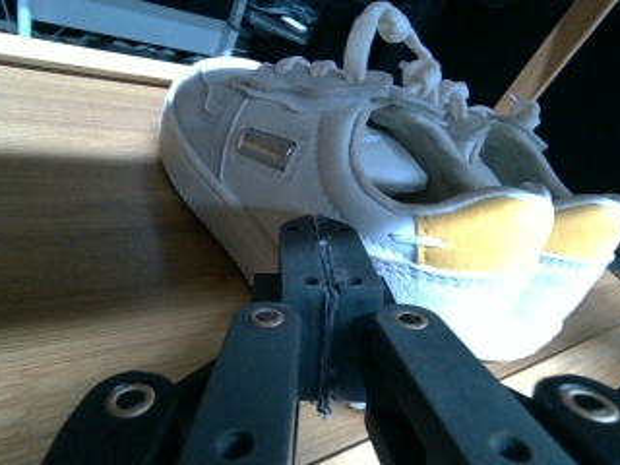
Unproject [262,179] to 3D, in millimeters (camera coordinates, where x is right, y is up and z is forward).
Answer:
(-15, 17, 134)

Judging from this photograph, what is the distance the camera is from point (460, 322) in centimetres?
11.8

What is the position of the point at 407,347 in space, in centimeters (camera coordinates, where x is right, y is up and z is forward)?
(1.5, -1.8, 6.6)

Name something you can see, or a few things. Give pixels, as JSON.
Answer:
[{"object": "small metallic tag", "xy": [266, 148]}]

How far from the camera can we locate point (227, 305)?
0.428ft

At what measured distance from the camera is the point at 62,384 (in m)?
0.093

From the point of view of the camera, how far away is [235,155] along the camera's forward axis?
14.1cm

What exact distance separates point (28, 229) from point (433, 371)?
0.118 metres

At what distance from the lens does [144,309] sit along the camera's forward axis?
0.382 ft

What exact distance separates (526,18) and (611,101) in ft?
1.117

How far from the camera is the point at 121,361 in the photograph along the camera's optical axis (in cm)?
10.3

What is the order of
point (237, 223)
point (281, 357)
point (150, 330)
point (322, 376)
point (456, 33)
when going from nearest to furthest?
point (281, 357) → point (322, 376) → point (150, 330) → point (237, 223) → point (456, 33)

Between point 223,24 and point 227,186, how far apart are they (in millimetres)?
1739

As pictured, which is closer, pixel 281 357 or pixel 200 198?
pixel 281 357

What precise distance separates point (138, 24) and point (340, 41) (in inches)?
30.45

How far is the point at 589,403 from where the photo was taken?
0.193 feet

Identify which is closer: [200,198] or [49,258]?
[49,258]

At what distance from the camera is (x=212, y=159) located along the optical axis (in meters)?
0.144
